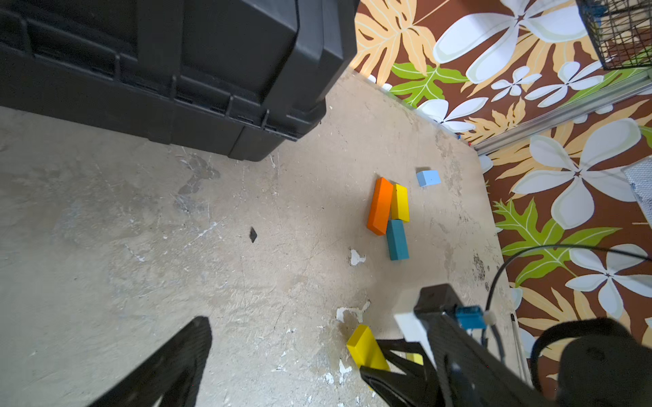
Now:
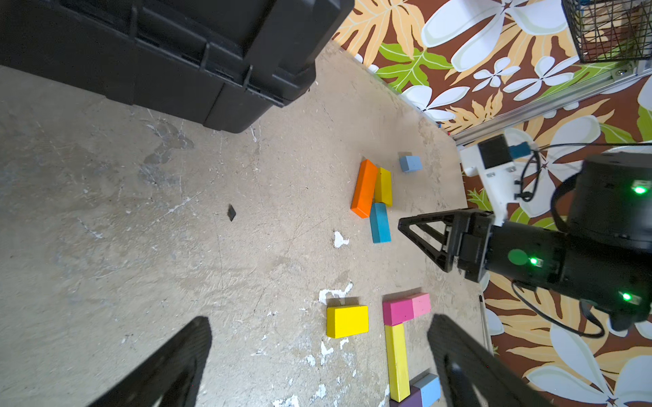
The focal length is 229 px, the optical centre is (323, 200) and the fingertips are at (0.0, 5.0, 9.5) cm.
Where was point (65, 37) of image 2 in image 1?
[121, 100]
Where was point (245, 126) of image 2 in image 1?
[264, 155]
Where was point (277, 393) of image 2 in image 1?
out of view
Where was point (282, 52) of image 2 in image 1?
[294, 96]
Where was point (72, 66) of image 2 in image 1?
[124, 119]
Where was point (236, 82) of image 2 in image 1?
[255, 124]
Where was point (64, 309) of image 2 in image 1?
[114, 324]
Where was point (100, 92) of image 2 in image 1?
[144, 136]
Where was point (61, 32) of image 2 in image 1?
[119, 97]
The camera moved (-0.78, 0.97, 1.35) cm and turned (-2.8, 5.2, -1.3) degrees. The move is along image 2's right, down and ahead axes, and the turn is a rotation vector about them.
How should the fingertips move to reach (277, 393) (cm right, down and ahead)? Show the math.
Match in image 1: out of view, so can't triangulate
Estimated depth ≈ 22.3 cm
Right of the camera ≈ -4.5 cm
Down from the camera ≈ 17.7 cm
From the fingertips = (right, down, depth) − fingertips = (-4.5, 17.7, 22.3) − (0.0, 5.0, 9.5) = (-4.5, 12.7, 12.8) cm
Would closing now pinch that exact spot? no
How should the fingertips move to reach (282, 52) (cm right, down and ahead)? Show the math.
Match in image 1: (294, 96)
Lens distortion: small
With the camera's turn undone = (294, 96) rotated by (2.8, -5.2, 1.3) degrees = (274, 80)
Parallax in y = 80 − 52 = 28 px
Pixels from centre = 80 − 200 = -120 px
Depth = (focal length × move down − pixels from centre × move ahead) ÷ parallax = (229 × 0.97 − (-120) × 1.35) ÷ 28 = (222.13 − (-162)) ÷ 28 = 384.13 ÷ 28 = 13.7 cm
Right of the camera ≈ -2.5 cm
Down from the camera ≈ -8.3 cm
From the fingertips = (right, down, depth) − fingertips = (-2.5, -8.3, 13.7) − (0.0, 5.0, 9.5) = (-2.5, -13.3, 4.2) cm
Would closing now pinch that exact spot? no
